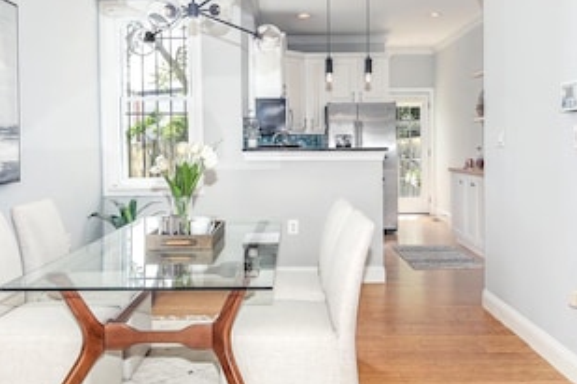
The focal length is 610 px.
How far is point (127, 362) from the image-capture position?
2.96 meters

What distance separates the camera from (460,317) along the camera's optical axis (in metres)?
4.10

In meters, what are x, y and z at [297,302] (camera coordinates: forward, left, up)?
(2.71, -0.04, -0.49)

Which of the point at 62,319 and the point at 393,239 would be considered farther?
the point at 393,239

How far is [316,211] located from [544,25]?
233cm

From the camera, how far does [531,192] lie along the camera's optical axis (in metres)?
3.52

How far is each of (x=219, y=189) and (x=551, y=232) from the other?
102 inches

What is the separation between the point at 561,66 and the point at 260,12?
176 inches

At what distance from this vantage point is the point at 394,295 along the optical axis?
4.70 m

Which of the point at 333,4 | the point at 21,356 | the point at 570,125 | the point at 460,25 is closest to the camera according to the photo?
the point at 21,356

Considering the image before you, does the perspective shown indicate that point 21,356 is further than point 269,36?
No

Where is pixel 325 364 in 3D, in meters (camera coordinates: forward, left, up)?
(2.33, -0.13, -0.65)

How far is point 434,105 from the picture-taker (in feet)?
30.8

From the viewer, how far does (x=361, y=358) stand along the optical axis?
3.31m

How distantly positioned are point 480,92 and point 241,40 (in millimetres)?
3691

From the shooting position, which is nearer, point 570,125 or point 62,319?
point 62,319

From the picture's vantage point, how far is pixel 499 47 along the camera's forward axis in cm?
391

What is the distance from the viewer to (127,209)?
4653 mm

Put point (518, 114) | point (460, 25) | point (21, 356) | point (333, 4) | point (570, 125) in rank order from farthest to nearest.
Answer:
point (460, 25), point (333, 4), point (518, 114), point (570, 125), point (21, 356)

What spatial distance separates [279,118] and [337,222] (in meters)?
4.29

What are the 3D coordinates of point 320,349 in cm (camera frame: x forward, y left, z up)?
(232, -11, -59)

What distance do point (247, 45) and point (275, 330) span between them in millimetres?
3349

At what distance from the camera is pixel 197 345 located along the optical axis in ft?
7.16
